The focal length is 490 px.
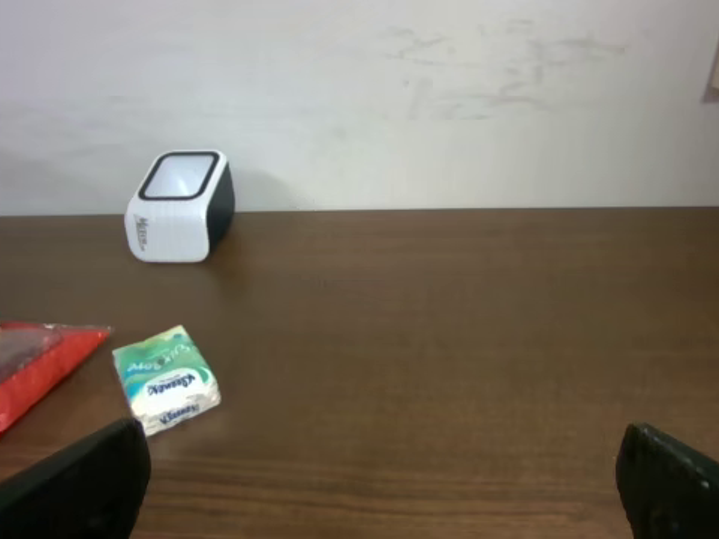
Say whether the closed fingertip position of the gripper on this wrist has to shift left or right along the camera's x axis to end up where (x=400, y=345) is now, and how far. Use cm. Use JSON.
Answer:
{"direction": "right", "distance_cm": 2.9}

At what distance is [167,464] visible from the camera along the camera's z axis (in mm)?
301

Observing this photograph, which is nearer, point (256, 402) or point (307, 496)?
point (307, 496)

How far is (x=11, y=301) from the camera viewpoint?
1.593 feet

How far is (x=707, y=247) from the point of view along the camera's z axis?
1.630 ft

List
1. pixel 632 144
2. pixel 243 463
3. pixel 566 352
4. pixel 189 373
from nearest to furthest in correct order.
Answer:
pixel 243 463 → pixel 189 373 → pixel 566 352 → pixel 632 144

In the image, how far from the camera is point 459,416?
0.317 meters

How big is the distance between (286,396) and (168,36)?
0.441 metres

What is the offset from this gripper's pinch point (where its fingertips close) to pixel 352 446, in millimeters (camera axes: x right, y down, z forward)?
(-8, 76, 208)

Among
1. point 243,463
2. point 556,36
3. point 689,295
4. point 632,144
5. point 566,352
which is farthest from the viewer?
point 632,144

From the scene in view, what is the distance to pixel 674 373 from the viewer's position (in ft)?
1.111

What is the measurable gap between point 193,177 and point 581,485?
471 millimetres

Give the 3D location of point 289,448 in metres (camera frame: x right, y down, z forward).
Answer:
(-0.043, 0.112, 0.305)

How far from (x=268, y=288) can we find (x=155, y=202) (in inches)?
6.24

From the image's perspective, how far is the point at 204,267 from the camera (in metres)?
0.523

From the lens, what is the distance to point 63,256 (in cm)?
56.6

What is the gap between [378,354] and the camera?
1.246 feet

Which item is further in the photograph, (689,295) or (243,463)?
(689,295)

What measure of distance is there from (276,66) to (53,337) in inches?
14.38

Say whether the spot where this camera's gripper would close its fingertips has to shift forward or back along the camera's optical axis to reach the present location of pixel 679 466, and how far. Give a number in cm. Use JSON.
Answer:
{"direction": "back", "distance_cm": 2.1}

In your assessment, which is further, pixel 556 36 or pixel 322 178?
pixel 322 178

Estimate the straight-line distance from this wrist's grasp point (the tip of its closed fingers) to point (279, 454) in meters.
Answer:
0.228

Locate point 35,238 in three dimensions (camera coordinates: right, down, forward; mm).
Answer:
(-400, -38, 614)

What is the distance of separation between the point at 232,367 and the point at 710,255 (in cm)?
48.1

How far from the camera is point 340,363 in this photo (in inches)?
14.71

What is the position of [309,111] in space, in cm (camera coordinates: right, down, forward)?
(-5.9, -18.9, 58.3)

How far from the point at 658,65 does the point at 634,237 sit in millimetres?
193
